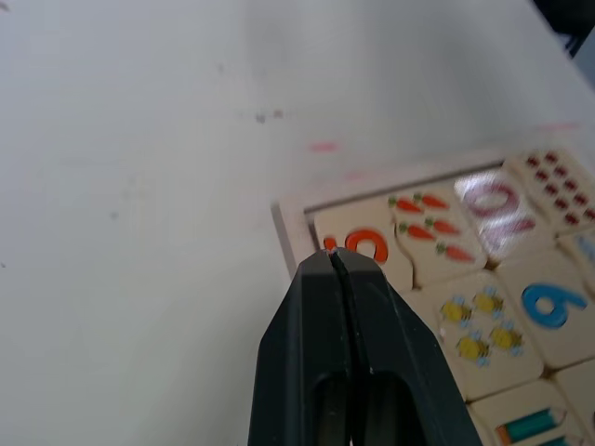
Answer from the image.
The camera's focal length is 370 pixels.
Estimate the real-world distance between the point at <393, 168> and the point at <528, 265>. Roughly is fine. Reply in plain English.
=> The point at <393, 168> and the point at <528, 265> are 0.06 m apart.
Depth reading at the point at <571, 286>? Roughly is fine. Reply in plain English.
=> The point at <571, 286> sits 0.13 m from the camera.
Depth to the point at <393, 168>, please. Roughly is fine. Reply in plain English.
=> From the viewpoint of this photo, the point at <393, 168> is 0.15 m away.
